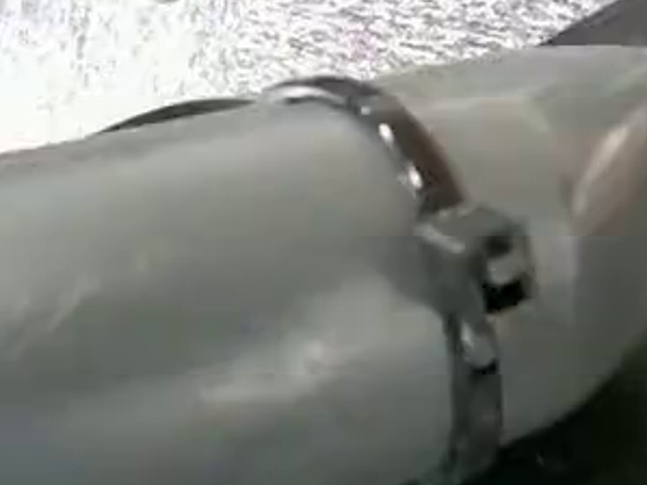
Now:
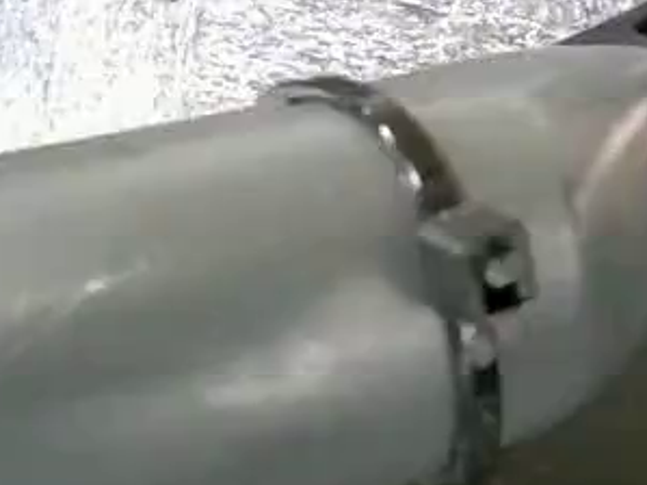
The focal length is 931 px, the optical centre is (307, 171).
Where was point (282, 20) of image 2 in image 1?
out of view
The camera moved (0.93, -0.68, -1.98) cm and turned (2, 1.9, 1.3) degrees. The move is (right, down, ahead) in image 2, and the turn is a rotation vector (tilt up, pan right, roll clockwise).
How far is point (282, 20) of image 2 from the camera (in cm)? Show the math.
Match in image 1: out of view, so can't triangulate
Depth ≈ 97.6 cm
